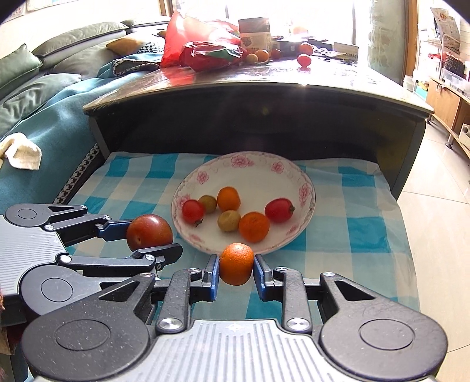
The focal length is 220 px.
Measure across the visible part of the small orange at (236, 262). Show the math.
True size ≈ 2.7 cm
Endpoints: (236, 243), (236, 285)
Size in pixels = 285 - 243 = 42 px
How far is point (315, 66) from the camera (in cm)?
36.1
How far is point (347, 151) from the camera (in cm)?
31.2
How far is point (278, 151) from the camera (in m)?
0.343
